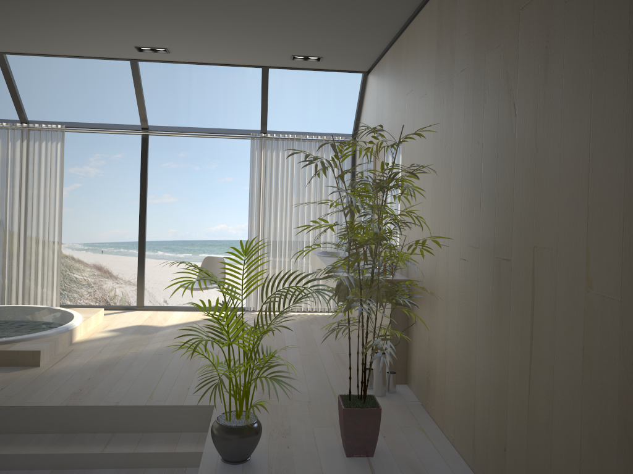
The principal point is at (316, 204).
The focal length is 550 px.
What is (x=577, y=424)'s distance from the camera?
185 centimetres

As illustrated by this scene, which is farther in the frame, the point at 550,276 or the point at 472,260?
the point at 472,260

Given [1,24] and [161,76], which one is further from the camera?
[161,76]

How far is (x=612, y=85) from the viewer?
1714 millimetres

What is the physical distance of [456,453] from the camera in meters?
2.91

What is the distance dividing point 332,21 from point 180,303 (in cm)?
1355

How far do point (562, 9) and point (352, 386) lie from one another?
2875 millimetres

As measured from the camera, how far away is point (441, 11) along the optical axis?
345 cm

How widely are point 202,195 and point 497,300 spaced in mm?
14661

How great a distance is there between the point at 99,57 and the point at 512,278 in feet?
16.0

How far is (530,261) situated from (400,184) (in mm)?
780

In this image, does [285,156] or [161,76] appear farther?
[161,76]

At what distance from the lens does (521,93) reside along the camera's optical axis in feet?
7.65

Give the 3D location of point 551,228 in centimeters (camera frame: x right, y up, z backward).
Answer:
(88, -9, -205)

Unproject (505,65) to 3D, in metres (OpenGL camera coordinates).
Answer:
(0.86, 0.63, -2.49)

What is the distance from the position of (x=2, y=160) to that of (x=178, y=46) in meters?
2.58

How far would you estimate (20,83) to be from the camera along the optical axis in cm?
1438

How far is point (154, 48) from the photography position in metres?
5.24

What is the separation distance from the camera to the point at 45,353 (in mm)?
4263

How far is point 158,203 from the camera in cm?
1623

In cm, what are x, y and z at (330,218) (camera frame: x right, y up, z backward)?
(16, -17, -648)

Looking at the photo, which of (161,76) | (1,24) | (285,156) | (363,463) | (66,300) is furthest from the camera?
(161,76)

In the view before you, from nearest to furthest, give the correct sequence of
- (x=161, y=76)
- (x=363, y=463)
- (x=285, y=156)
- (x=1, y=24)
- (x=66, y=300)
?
(x=363, y=463)
(x=1, y=24)
(x=285, y=156)
(x=66, y=300)
(x=161, y=76)
